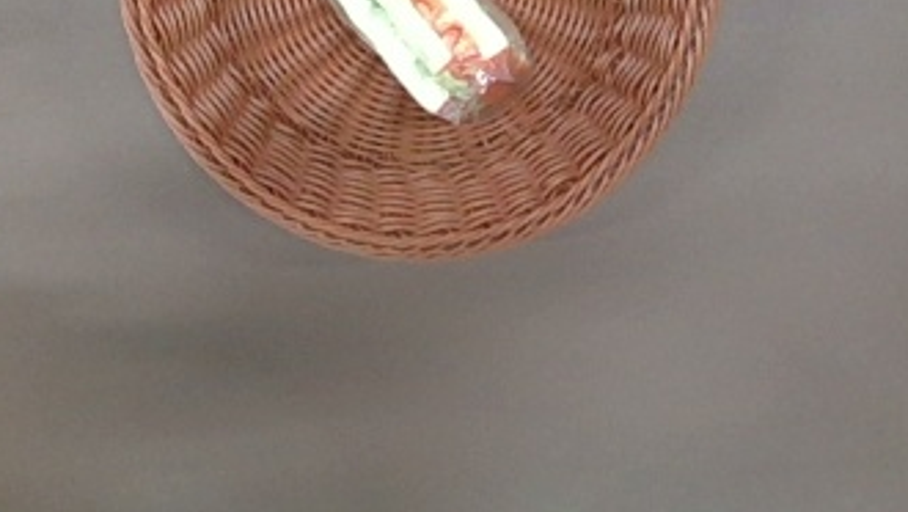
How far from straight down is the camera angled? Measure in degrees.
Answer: 20
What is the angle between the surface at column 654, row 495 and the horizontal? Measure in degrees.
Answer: 0
